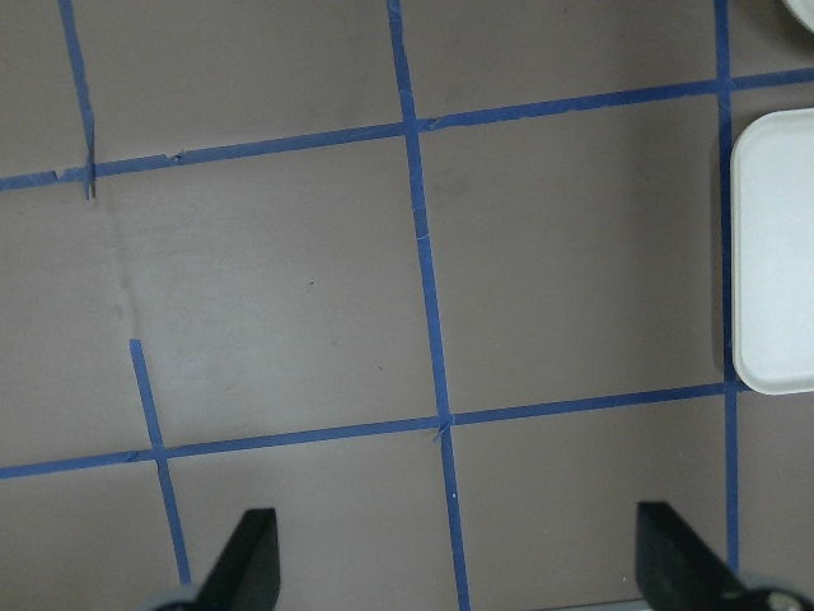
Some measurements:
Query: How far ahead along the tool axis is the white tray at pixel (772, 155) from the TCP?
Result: roughly 0.313 m
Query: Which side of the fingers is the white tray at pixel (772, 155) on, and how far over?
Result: right 0.267 m
